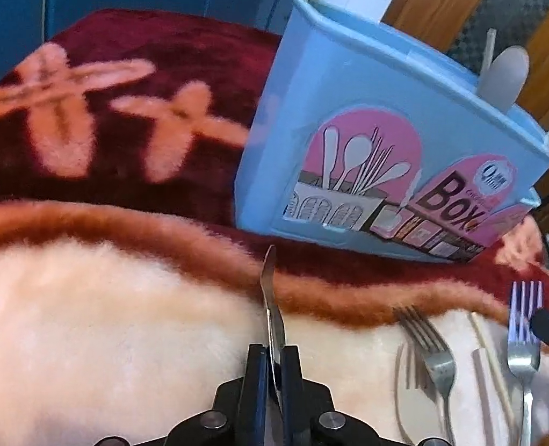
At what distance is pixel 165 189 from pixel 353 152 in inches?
3.82

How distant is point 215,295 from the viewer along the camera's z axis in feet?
0.448

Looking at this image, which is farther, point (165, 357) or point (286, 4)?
point (286, 4)

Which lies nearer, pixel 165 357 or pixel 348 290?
pixel 165 357

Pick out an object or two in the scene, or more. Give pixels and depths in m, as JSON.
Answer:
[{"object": "blue utensil box", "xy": [391, 154], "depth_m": 0.131}, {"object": "table knife", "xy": [270, 301], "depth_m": 0.139}, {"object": "spoon", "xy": [412, 401], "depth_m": 0.132}]

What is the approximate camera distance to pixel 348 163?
13.6 cm

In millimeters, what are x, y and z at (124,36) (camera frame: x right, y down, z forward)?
(-145, -190, 267)

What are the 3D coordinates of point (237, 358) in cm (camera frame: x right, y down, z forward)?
(-1.5, 5.3, 12.2)

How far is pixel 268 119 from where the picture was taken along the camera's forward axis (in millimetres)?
144

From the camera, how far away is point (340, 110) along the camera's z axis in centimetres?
11.7

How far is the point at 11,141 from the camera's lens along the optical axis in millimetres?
151

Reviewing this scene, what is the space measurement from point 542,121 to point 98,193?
159.4 cm

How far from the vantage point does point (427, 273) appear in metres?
0.193

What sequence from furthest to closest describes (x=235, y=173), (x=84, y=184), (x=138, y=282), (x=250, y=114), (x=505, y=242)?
(x=505, y=242) → (x=250, y=114) → (x=235, y=173) → (x=84, y=184) → (x=138, y=282)

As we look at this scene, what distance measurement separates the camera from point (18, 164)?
0.477ft

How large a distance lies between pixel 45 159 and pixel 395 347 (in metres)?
0.215

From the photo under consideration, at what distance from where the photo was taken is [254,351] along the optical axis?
0.355 ft
